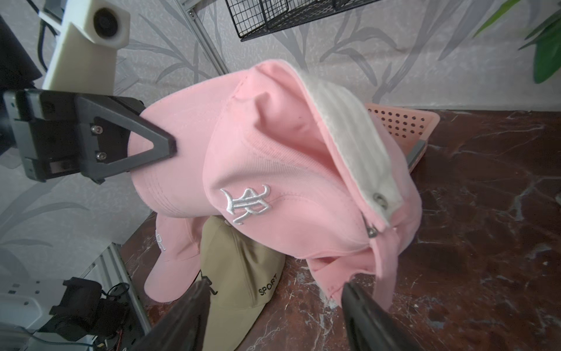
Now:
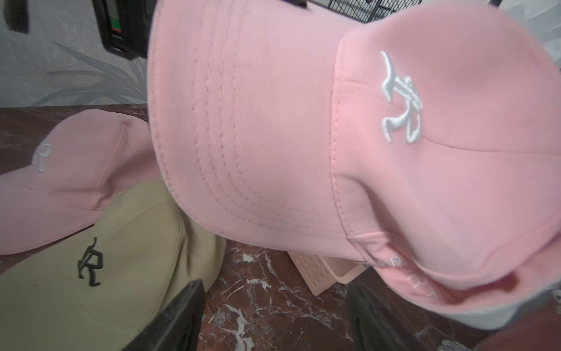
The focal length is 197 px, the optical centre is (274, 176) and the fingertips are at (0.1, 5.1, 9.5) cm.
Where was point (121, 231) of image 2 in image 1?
[207, 259]
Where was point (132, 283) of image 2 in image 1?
[230, 283]
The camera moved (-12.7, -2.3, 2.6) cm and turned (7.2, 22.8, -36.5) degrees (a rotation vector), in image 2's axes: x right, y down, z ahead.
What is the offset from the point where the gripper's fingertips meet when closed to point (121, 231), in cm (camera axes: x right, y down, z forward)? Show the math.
Same point in image 1: (207, 259)
Lens distortion: small, but non-square pixels can throw off triangulation
Estimated depth ≈ 22.3 cm
Right of the camera ≈ -17.3 cm
Down from the camera ≈ 5.8 cm
Offset = (right, down, depth) - fingertips = (-17.3, 5.8, 22.3) - (0.1, 5.1, 9.5) = (-17.4, 0.7, 12.8) cm
Between the fingers? no
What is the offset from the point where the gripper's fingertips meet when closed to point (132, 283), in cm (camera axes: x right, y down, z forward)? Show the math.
Same point in image 1: (230, 283)
Lens distortion: small, but non-square pixels can throw off triangulation
Estimated depth ≈ 22.2 cm
Right of the camera ≈ -15.9 cm
Down from the camera ≈ 11.2 cm
Offset = (right, down, depth) - fingertips = (-15.9, 11.2, 22.2) - (0.1, 5.1, 9.5) = (-16.0, 6.1, 12.7) cm
Between the fingers? no
